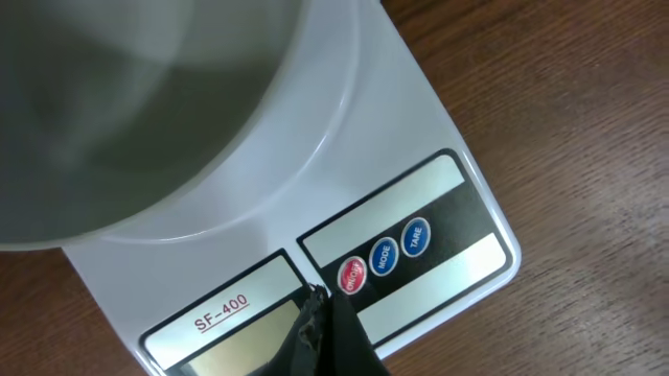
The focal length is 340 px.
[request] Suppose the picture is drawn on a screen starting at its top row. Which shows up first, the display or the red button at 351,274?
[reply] The red button.
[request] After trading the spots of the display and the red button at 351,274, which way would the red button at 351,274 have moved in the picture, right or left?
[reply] Left.
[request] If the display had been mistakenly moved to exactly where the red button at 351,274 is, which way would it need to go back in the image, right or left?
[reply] Left.
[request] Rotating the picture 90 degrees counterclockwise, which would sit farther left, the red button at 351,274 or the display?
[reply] The red button.
